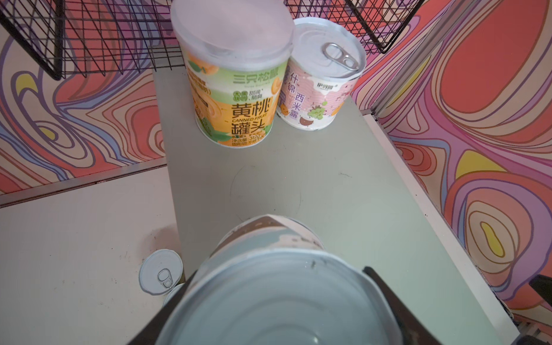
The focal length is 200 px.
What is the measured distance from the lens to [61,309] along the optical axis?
1.244 ft

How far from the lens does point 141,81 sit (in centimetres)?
37.5

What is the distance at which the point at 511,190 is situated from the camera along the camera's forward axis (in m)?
0.499

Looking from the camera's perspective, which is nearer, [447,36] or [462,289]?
[462,289]

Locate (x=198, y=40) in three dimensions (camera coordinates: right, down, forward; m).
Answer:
(-0.042, -0.066, 0.106)

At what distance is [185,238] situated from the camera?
144 millimetres

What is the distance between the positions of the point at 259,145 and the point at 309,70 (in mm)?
74

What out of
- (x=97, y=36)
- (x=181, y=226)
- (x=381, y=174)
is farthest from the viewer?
(x=97, y=36)

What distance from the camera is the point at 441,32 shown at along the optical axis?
53.9 cm

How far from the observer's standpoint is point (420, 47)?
58.6 centimetres

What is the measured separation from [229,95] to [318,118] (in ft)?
0.314

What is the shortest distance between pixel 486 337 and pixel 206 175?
250 mm

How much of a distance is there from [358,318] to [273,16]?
6.01 inches

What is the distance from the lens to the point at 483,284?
56.4cm

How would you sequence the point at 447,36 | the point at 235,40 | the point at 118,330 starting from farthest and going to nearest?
the point at 447,36 > the point at 118,330 > the point at 235,40

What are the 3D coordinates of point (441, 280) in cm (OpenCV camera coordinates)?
(13.9, 8.4, 16.5)

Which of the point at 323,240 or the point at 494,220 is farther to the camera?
the point at 494,220

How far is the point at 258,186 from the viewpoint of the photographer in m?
0.171

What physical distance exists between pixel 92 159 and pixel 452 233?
101.4 centimetres

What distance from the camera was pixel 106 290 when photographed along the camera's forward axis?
401 millimetres

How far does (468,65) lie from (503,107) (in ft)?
0.434

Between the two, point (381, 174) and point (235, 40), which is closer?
point (235, 40)

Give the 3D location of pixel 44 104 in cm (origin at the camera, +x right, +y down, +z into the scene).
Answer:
(-39.4, -10.9, 34.2)
